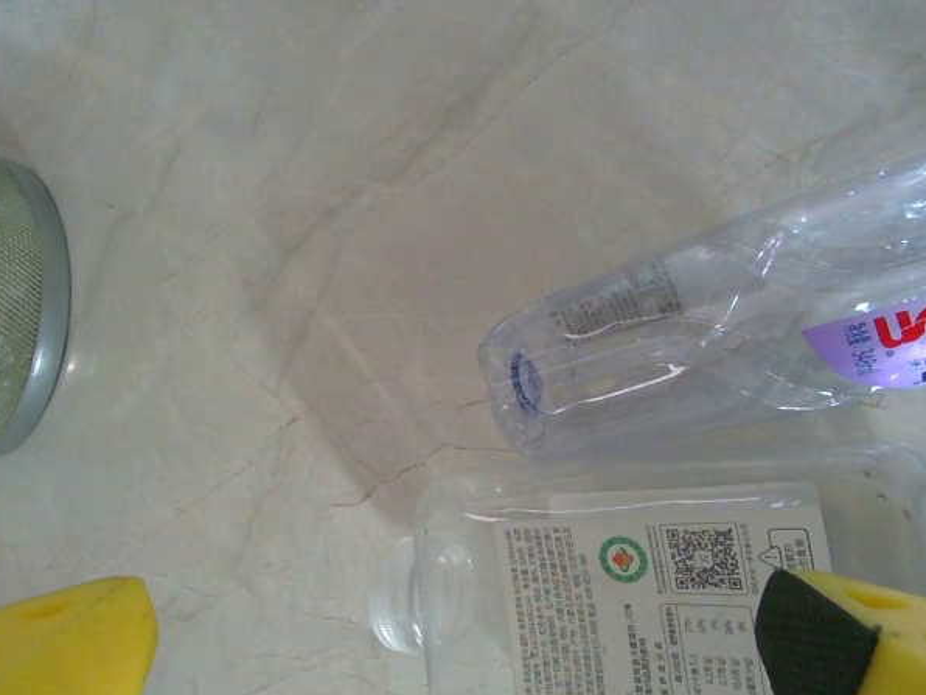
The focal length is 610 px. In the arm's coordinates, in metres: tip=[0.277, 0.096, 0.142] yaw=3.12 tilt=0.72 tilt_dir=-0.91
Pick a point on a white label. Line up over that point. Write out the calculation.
White label: at (631, 602)
Going straight down, the gripper lands at: (603, 525)
Offset right in the image ≈ 0.006 m
Offset up in the image ≈ -0.020 m
Image right, in the arm's axes = (cos(yaw), sin(yaw)) = (cos(3.12), sin(3.12)) = (-1.000, 0.022)
Image up, in the arm's axes = (-sin(yaw), cos(yaw)) = (-0.022, -1.000)
Move = offset right × image right + offset up × image up = 0.006 × (-1.000, 0.022) + (-0.020) × (-0.022, -1.000) = (-0.006, 0.020) m
New position = tip + move = (0.277, 0.096) + (-0.006, 0.020) = (0.271, 0.116) m
Distance to move = √((-0.006)² + 0.020²) = 0.021 m
Lined up already (within 0.02 m)? 0.021 ≥ 0.02, so no
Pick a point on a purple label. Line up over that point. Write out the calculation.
Purple label: at (894, 345)
Going straight down, the gripper lands at: (603, 525)
Offset right in the image ≈ 0.066 m
Offset up in the image ≈ 0.043 m
Image right, in the arm's axes = (cos(yaw), sin(yaw)) = (cos(3.12), sin(3.12)) = (-1.000, 0.022)
Image up, in the arm's axes = (-sin(yaw), cos(yaw)) = (-0.022, -1.000)
Move = offset right × image right + offset up × image up = 0.066 × (-1.000, 0.022) + 0.043 × (-0.022, -1.000) = (-0.067, -0.042) m
New position = tip + move = (0.277, 0.096) + (-0.067, -0.042) = (0.210, 0.054) m
Distance to move = √((-0.067)² + (-0.042)²) = 0.079 m
Lined up already (within 0.02 m)? 0.079 ≥ 0.02, so no
